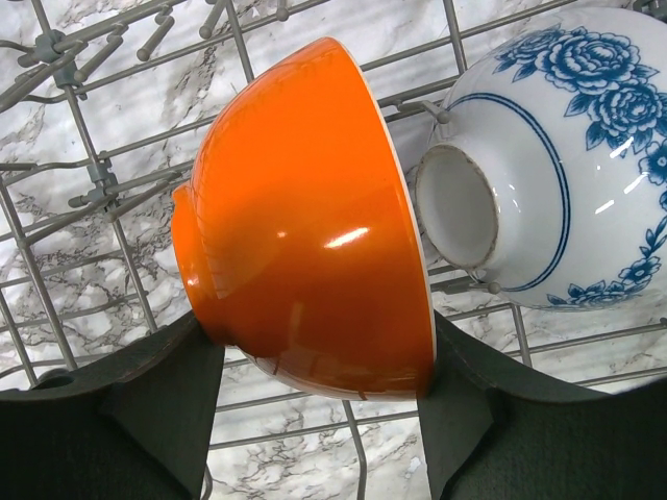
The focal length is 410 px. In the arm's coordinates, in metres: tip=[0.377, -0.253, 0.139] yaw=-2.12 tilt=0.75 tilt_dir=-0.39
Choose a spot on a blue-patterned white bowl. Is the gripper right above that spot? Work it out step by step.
Blue-patterned white bowl: at (543, 177)
Spot straight below the gripper: (318, 306)
Gap right in the image: about 0.071 m
Gap up in the image: about 0.046 m
Image right, in the arm's axes = (cos(yaw), sin(yaw)) = (cos(-2.12), sin(-2.12)) = (-0.522, -0.853)
Image up, in the arm's axes = (-sin(yaw), cos(yaw)) = (0.853, -0.522)
Move = gap right * image right + gap up * image up = 0.071 * (-0.522, -0.853) + 0.046 * (0.853, -0.522) = (0.002, -0.085) m
New position = tip + move = (0.377, -0.253) + (0.002, -0.085) = (0.379, -0.338) m
Length of the move = sqrt(0.002^2 + (-0.085)^2) = 0.085 m
Lined up (within 0.02 m)? 0.085 >= 0.02, so no
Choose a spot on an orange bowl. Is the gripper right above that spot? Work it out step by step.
Orange bowl: at (299, 257)
Spot straight below the gripper: (318, 306)
Gap right in the image: about 0.004 m
Gap up in the image: about 0.025 m
Image right, in the arm's axes = (cos(yaw), sin(yaw)) = (cos(-2.12), sin(-2.12)) = (-0.522, -0.853)
Image up, in the arm's axes = (-sin(yaw), cos(yaw)) = (0.853, -0.522)
Move = gap right * image right + gap up * image up = 0.004 * (-0.522, -0.853) + 0.025 * (0.853, -0.522) = (0.019, -0.016) m
New position = tip + move = (0.377, -0.253) + (0.019, -0.016) = (0.396, -0.269) m
Length of the move = sqrt(0.019^2 + (-0.016)^2) = 0.025 m
Lined up (within 0.02 m)? 0.025 >= 0.02, so no
